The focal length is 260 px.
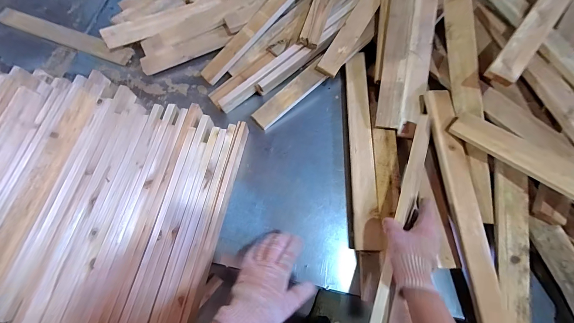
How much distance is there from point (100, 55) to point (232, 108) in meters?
0.44

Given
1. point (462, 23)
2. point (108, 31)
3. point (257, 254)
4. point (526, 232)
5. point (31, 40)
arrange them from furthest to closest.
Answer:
point (31, 40)
point (108, 31)
point (462, 23)
point (526, 232)
point (257, 254)

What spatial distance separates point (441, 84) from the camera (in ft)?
2.05

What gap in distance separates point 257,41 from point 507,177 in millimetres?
664

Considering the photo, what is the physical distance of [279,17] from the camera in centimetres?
68.5

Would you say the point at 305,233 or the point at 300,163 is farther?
the point at 300,163

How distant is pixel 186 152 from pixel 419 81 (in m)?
0.57

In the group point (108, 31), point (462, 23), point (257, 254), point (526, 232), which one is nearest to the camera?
point (257, 254)

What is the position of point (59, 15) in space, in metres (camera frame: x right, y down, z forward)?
(-0.747, -0.478, 0.844)

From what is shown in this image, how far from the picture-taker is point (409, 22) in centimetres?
61.4

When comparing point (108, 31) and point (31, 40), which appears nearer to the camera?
point (108, 31)

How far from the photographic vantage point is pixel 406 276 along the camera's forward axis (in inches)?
15.84

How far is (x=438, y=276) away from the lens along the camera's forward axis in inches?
21.22

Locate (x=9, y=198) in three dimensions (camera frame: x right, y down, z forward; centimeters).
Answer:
(-57.4, 7.6, 53.1)

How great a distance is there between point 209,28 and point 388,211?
2.205ft

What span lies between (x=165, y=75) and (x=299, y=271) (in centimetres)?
63.0

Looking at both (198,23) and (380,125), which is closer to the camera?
(380,125)

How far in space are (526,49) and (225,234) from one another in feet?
2.40

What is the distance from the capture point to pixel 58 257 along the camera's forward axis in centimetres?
53.0

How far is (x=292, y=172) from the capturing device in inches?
24.71

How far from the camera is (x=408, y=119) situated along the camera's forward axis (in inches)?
23.91

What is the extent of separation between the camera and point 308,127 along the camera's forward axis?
0.66m

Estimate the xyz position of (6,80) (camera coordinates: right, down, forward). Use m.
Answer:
(-0.609, -0.175, 0.558)
